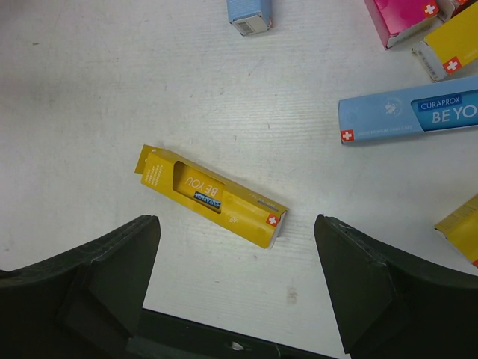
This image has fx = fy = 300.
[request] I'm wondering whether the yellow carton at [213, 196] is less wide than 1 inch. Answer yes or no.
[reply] no
